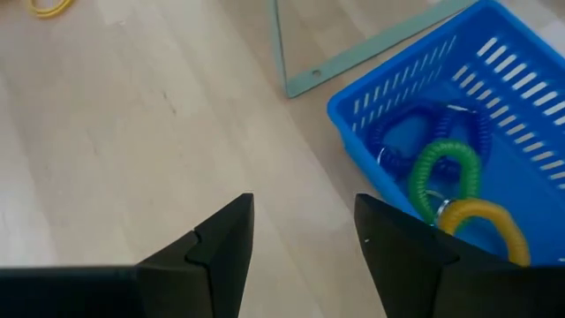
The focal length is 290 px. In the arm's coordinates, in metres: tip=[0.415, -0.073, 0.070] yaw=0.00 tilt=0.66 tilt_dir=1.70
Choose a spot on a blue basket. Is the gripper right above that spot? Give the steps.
Blue basket: at (442, 124)
Spot straight below the gripper: (310, 222)
Gap right in the image ≈ 0.084 m
Gap up in the image ≈ 0.058 m
Image right, in the arm's axes = (cos(yaw), sin(yaw)) = (cos(0.00), sin(0.00)) = (1.000, 0.000)
Image up, in the arm's axes = (-sin(yaw), cos(yaw)) = (0.000, 1.000)
Move = gap right × image right + gap up × image up = 0.084 × (1.000, 0.000) + 0.058 × (0.000, 1.000) = (0.084, 0.058) m
Target = tip + move = (0.415, -0.073) + (0.084, 0.058) = (0.499, -0.015) m
Length of the move = √(0.084² + 0.058²) = 0.102 m
Lined up (within 0.02 m)? 0.102 ≥ 0.02, so no
